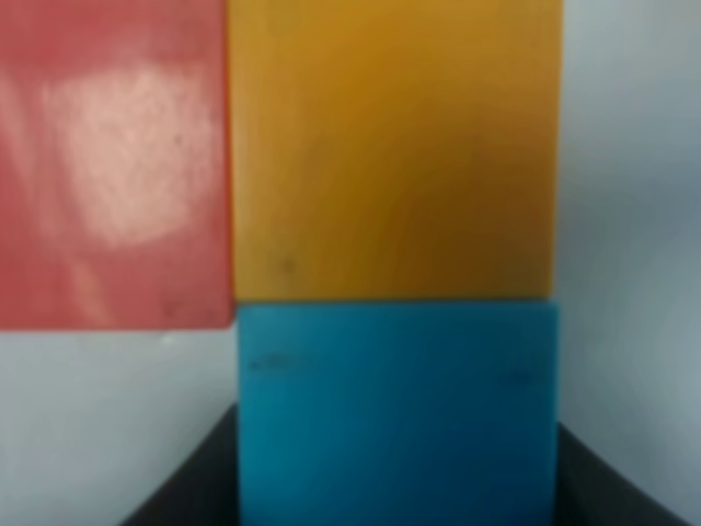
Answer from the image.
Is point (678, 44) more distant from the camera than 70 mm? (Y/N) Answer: Y.
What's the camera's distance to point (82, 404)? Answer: 119 mm.
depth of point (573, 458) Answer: 100 mm.
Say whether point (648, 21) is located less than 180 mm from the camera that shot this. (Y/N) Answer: Y.
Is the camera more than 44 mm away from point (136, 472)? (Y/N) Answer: Y.
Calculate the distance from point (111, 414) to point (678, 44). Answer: 123 mm.
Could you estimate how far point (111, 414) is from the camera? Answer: 119 mm.
